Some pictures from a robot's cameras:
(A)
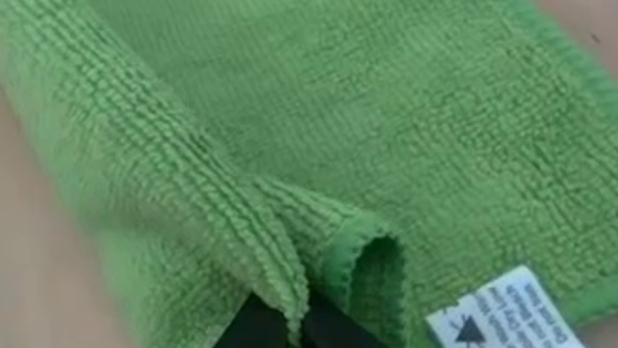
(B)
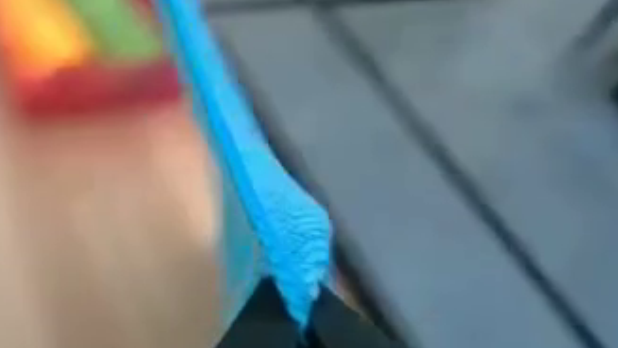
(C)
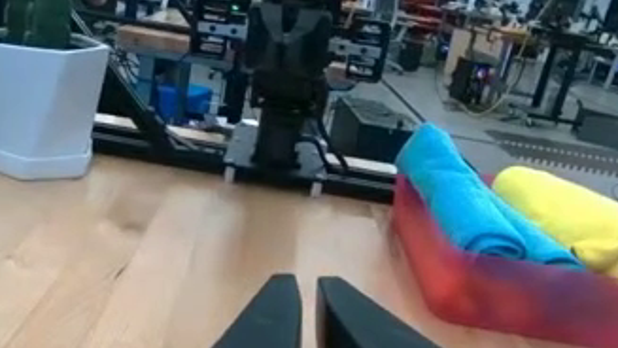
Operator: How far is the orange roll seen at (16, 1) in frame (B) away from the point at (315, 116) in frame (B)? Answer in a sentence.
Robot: A straight line from the orange roll seen at (16, 1) in frame (B) to the point at (315, 116) in frame (B) would be 61.1in long.
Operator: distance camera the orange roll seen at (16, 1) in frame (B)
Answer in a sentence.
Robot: From where the picture was taken, the orange roll seen at (16, 1) in frame (B) is about 22.5in away.
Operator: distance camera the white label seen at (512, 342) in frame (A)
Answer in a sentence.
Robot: The distance from the camera to the white label seen at (512, 342) in frame (A) is 4.6in.
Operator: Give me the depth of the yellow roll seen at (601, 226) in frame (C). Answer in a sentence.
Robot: The yellow roll seen at (601, 226) in frame (C) appears at a camera distance of 22.3in.
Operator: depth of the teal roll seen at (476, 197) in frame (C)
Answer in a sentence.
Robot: The camera is separated from the teal roll seen at (476, 197) in frame (C) by 21.8in.
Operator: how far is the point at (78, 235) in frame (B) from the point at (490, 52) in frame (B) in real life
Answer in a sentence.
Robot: The 3D distance between the point at (490, 52) in frame (B) and the point at (78, 235) in frame (B) comes to 99.9in.
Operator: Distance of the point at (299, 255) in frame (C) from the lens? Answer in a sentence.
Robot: The z-distance from the camera to the point at (299, 255) in frame (C) is 22.9in.
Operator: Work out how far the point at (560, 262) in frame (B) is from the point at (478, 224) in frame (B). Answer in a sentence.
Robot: The straight-line distance between the point at (560, 262) in frame (B) and the point at (478, 224) in frame (B) is 11.2in.
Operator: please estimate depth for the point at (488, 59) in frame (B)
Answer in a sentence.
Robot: The depth of the point at (488, 59) in frame (B) is 107.1in.
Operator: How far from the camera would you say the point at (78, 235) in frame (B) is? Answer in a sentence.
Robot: The estimated depth of the point at (78, 235) in frame (B) from the camera is 18.9in.
